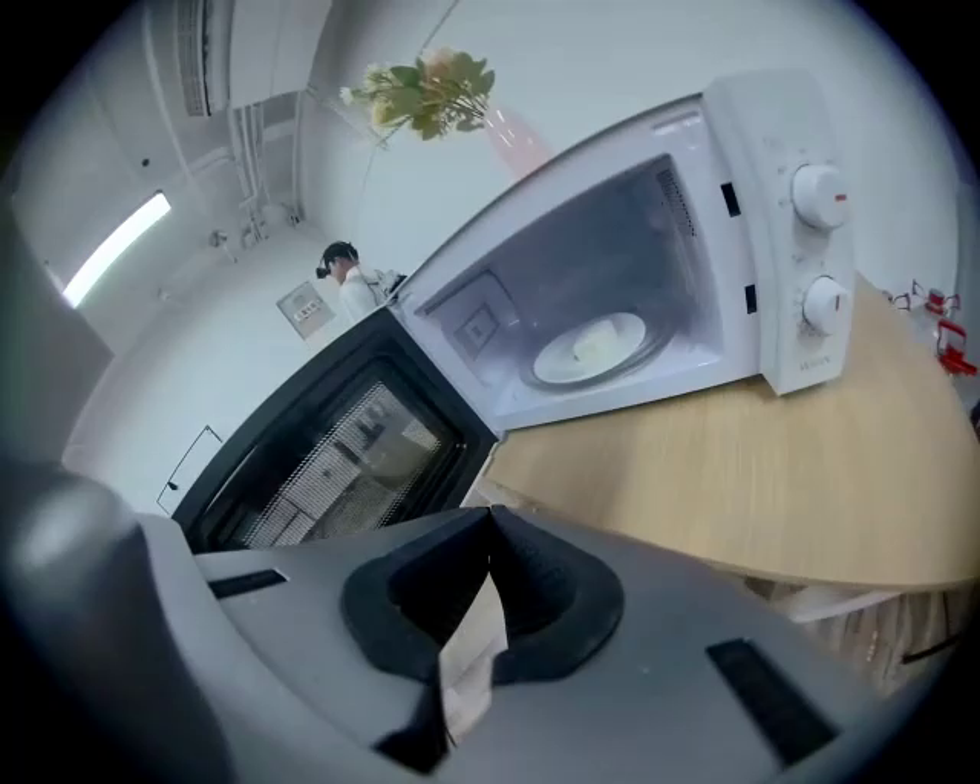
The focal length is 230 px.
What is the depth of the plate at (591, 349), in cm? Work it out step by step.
Physical size ≈ 14.9 cm
Opposite edges: (536, 374), (646, 326)
Size in the image = √((646 − 536)² + (374 − 326)²) = 120 px
Distance = focal length × physical size / size in the image = 230 × 14.9 / 120 = 28.6 cm
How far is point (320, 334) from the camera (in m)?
2.291
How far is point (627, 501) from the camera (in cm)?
17.9
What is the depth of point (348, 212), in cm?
161.3
